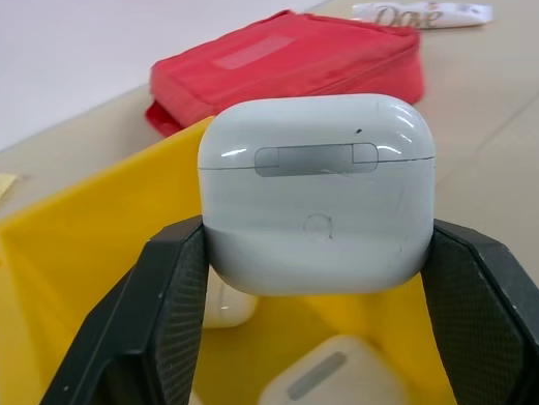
[request] The white case at (316, 193) — how wide is it in reality? Round it.
[reply] 2 inches
[request] Along the viewing direction, how far away is the white case at (316, 193)? Round it.
[reply] 3 inches
